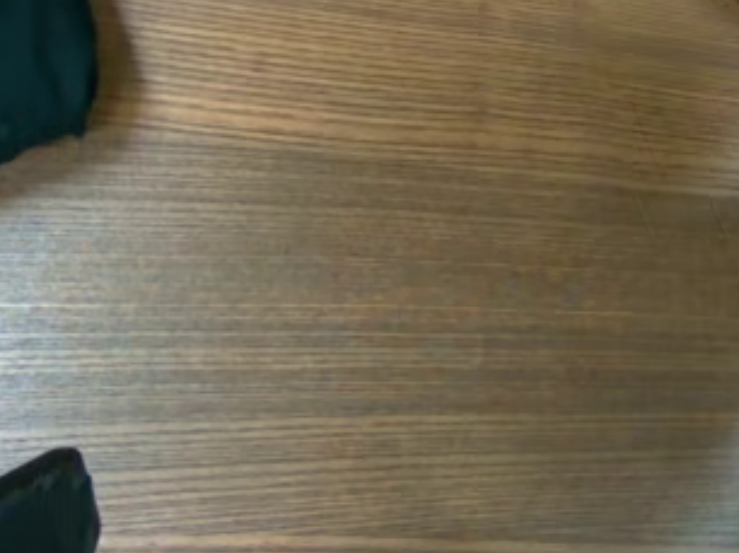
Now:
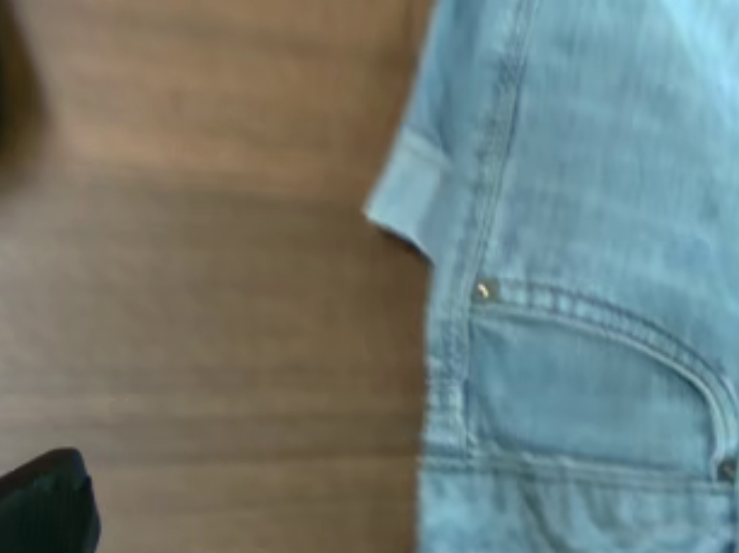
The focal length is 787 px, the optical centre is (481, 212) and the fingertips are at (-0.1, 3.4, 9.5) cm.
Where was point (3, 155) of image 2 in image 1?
[105, 124]
